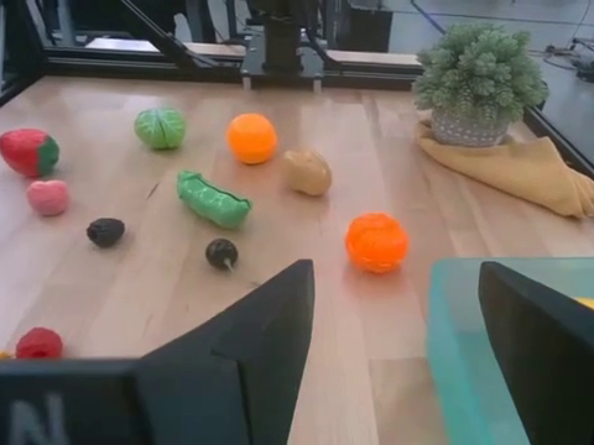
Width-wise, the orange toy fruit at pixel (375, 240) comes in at 2.0 inches.
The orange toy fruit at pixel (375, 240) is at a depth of 12.6 inches.
